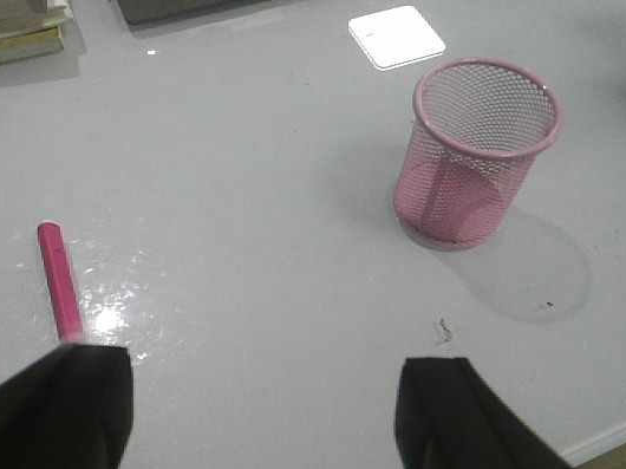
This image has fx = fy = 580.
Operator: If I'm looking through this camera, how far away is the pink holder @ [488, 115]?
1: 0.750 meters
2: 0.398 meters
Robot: 2
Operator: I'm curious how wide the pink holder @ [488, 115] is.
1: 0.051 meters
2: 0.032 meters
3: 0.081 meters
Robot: 3
